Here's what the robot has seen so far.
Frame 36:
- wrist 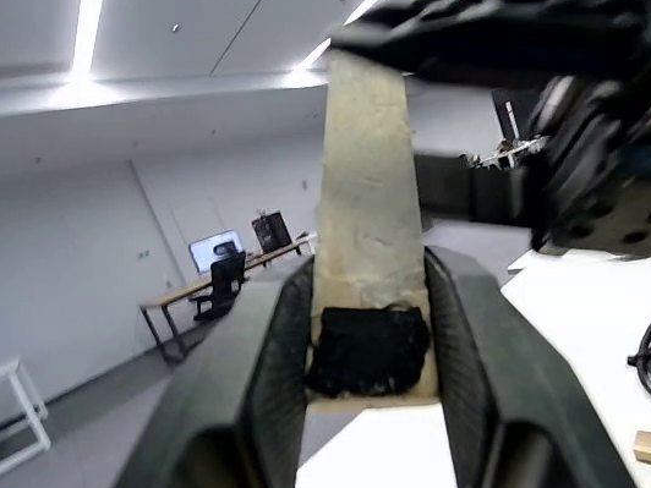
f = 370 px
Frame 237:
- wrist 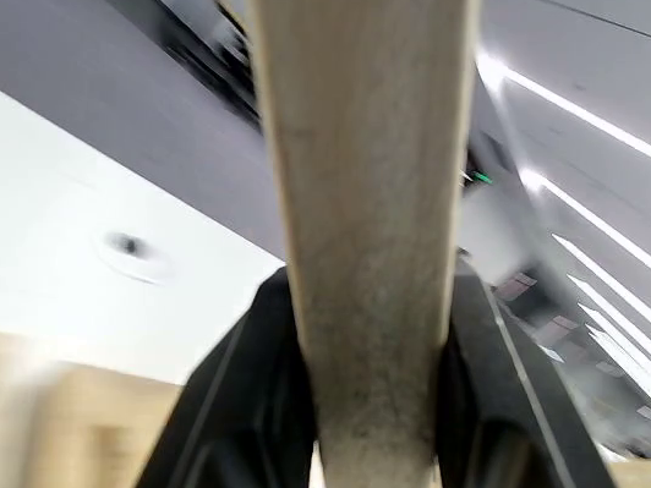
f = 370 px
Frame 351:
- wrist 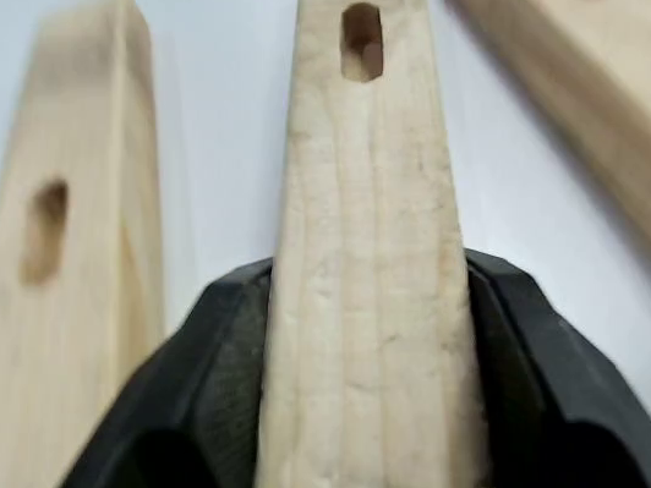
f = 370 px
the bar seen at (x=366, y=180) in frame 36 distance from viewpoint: 0.100 meters
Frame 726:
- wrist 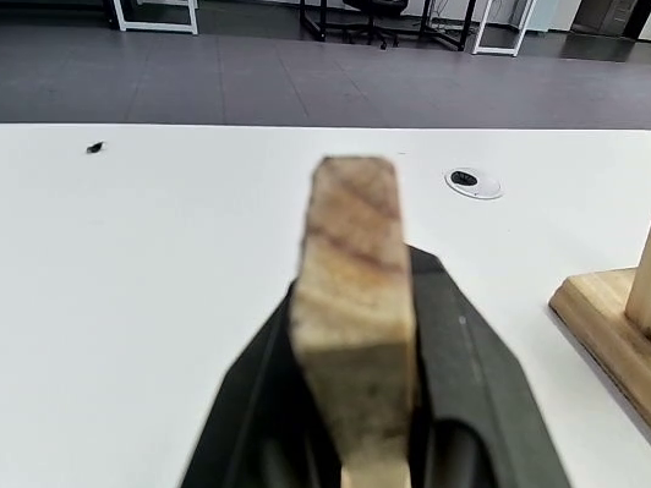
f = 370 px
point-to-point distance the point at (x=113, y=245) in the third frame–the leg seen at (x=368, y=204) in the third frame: 0.074 meters
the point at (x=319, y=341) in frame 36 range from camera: 0.080 meters
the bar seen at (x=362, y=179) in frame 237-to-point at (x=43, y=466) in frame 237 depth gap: 0.155 meters
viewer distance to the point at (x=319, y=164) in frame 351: 0.088 meters
